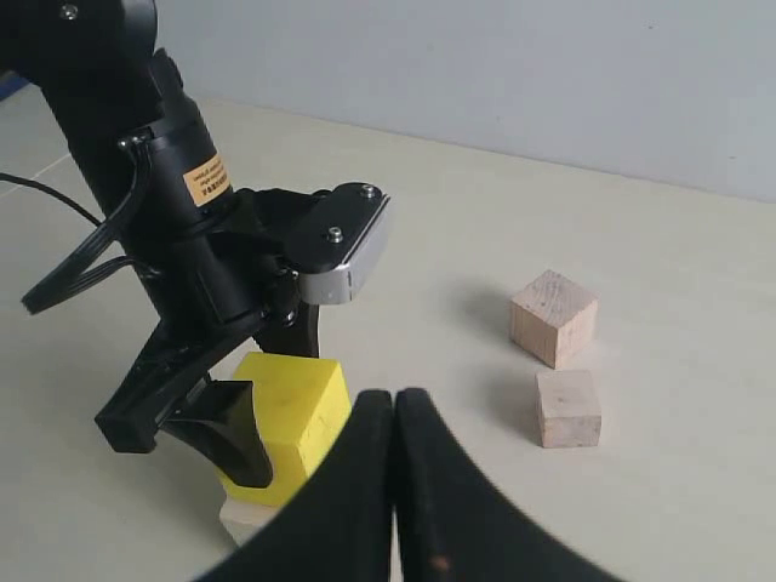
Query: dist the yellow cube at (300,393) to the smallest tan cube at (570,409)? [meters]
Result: 0.196 m
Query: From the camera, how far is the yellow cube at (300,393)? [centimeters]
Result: 35.0 cm
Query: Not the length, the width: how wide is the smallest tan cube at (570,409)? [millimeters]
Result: 41 mm
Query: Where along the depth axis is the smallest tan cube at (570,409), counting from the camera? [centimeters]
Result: 42.3 cm
